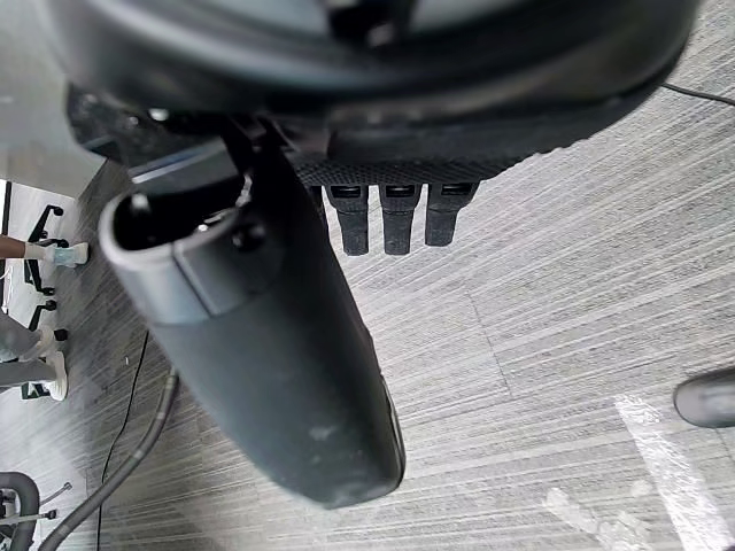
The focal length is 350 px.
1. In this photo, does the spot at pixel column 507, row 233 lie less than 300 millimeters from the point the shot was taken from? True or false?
false
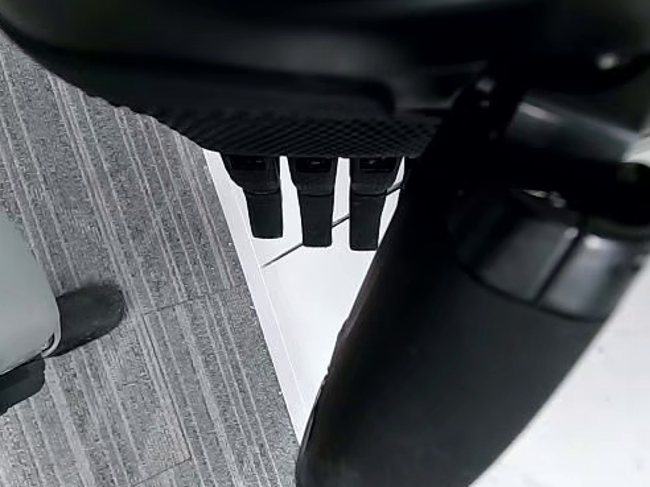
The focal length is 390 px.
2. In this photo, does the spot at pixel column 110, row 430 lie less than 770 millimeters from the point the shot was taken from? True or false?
true
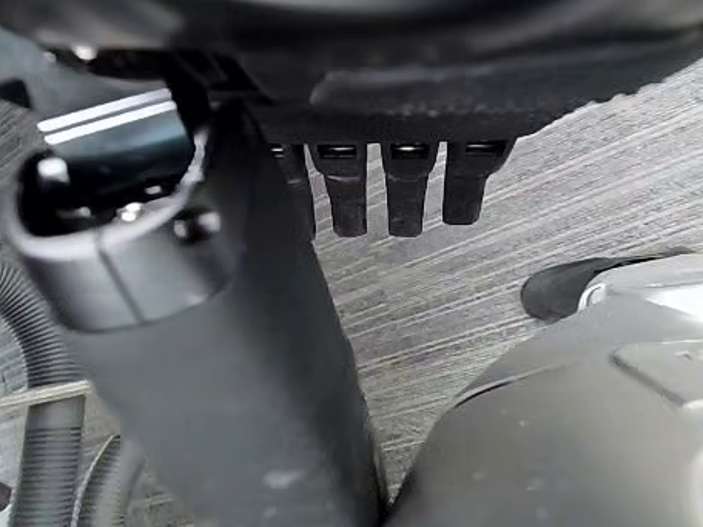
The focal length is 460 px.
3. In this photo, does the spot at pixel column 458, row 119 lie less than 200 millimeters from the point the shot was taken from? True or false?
true
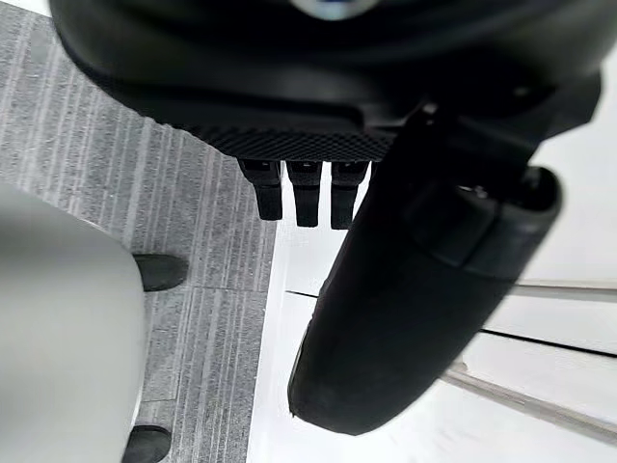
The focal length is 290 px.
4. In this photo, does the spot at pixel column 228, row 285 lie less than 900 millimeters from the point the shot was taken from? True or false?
true
